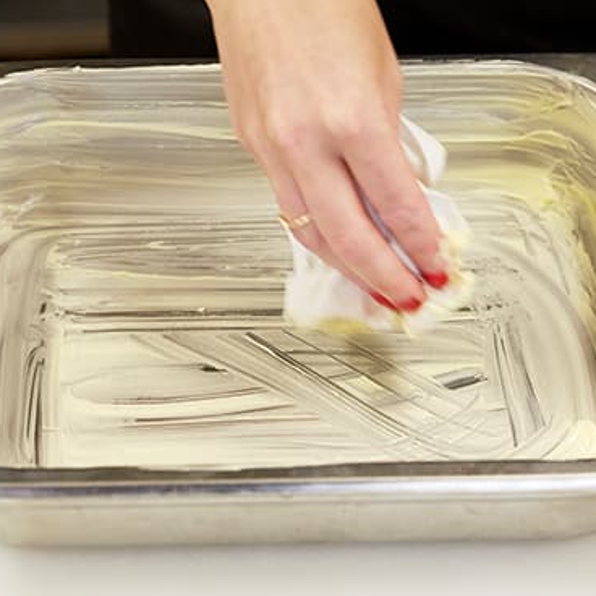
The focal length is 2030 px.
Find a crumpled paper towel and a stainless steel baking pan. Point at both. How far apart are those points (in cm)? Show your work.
Crumpled paper towel: at (355, 305), depth ≈ 77.2 cm
Stainless steel baking pan: at (190, 340), depth ≈ 81.8 cm
Offset across the image ≈ 6.7 cm
Depth offset = 81.8 − 77.2 = 4.6 cm
Straight-line distance = √(offset across the image² + depth offset²) = √(6.7² + 4.6²) = 8.1 cm
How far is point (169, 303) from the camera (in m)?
0.834
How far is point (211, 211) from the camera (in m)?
0.865
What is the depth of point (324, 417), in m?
0.785
